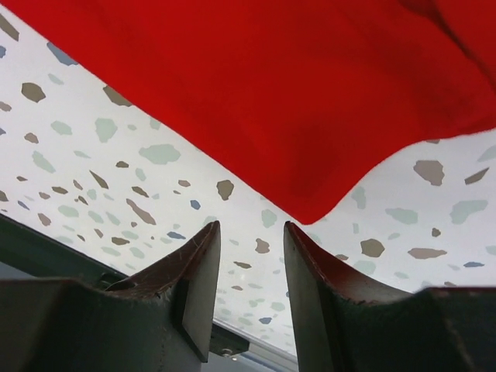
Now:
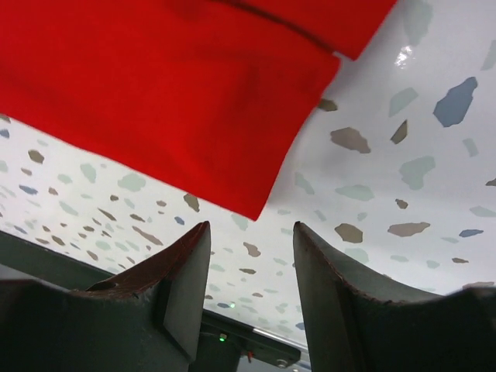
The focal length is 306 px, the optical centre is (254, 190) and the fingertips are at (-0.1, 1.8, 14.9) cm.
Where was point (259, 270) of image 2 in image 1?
[257, 266]
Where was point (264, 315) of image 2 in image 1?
[231, 307]
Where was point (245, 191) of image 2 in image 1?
[311, 194]
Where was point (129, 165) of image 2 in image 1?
[185, 137]
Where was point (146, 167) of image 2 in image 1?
[208, 145]
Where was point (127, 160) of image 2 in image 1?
[185, 131]
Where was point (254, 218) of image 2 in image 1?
[303, 223]
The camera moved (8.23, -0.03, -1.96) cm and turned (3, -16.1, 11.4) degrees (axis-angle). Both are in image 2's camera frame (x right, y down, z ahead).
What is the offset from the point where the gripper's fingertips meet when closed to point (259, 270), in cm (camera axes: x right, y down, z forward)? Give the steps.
Same point in image 1: (257, 266)
Lens distortion: small
Corrected for the turn = (257, 266) rotated by (-3, 16.1, -11.4) degrees = (364, 276)
Parallax in x = 364 − 259 = 105 px
Pixels from centre = 364 − 254 = 110 px
Depth = (focal length × move right − pixels from centre × move ahead) / parallax = (306 × 8.23 − 110 × (-1.96)) / 105 = (2518.38 − (-215.6)) / 105 = 2733.98 / 105 = 26.0 cm
Right of the camera = (x − centre x) × depth / focal length = (259 − 254) × 26.0 / 306 = 0.4 cm
Down from the camera = (y − centre y) × depth / focal length = (270 − 190) × 26.0 / 306 = 6.8 cm
Offset = (right, down, depth) − fingertips = (0.4, 6.8, 26.0) − (-0.1, 1.8, 14.9) = (0.5, 5.0, 11.1) cm
Between the fingers? no
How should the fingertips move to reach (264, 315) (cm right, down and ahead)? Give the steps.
Same point in image 1: (231, 307)
Lens distortion: small
Corrected for the turn = (231, 307) rotated by (-3, 16.1, -11.4) degrees = (345, 323)
Parallax in x = 345 − 264 = 81 px
Pixels from centre = 345 − 254 = 91 px
Depth = (focal length × move right − pixels from centre × move ahead) / parallax = (306 × 8.23 − 91 × (-1.96)) / 81 = (2518.38 − (-178.36)) / 81 = 2696.74 / 81 = 33.3 cm
Right of the camera = (x − centre x) × depth / focal length = (264 − 254) × 33.3 / 306 = 1.1 cm
Down from the camera = (y − centre y) × depth / focal length = (315 − 190) × 33.3 / 306 = 13.6 cm
Offset = (right, down, depth) − fingertips = (1.1, 13.6, 33.3) − (-0.1, 1.8, 14.9) = (1.2, 11.8, 18.4) cm
Between the fingers? no
